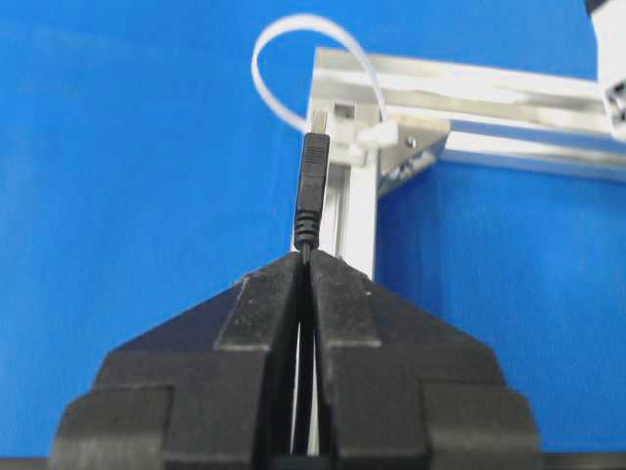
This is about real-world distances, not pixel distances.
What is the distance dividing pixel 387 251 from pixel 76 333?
116mm

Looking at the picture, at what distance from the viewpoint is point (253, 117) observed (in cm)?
27.0

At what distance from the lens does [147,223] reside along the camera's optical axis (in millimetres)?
244

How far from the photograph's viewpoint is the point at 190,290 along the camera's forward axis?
9.14 inches

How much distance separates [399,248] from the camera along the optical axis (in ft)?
0.795

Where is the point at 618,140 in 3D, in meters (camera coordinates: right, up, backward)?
(0.118, 0.040, -0.242)

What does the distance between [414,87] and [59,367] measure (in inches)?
6.49

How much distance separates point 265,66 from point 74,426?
22.9 cm

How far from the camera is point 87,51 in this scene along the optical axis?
284 millimetres

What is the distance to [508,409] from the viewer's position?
0.079 meters

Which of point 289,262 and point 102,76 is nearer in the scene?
point 289,262

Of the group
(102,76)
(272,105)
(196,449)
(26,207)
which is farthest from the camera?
(102,76)

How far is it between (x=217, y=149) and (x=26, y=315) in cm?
9.7

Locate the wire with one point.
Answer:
[312,191]

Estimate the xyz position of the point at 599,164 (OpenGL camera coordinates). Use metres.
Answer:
(0.116, 0.032, -0.253)

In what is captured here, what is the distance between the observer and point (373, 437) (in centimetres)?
7.6

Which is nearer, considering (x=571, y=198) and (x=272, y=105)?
(x=272, y=105)

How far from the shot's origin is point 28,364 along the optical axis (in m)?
0.216
